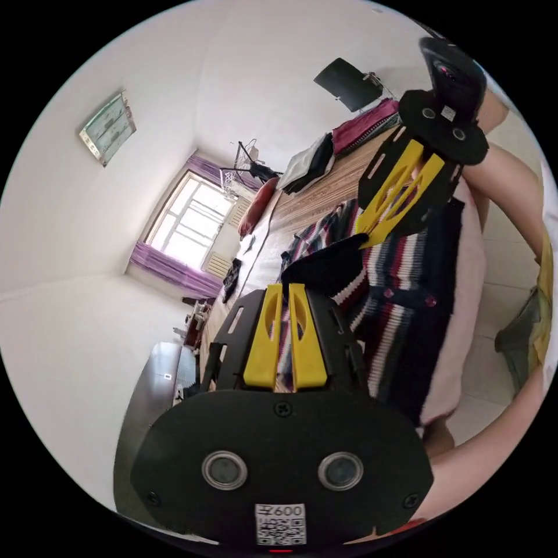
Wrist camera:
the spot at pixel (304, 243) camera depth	0.88 m.
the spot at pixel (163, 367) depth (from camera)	1.89 m.
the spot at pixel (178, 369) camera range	2.02 m.
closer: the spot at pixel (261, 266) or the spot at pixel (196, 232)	The spot at pixel (261, 266).
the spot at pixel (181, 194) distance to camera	4.96 m.
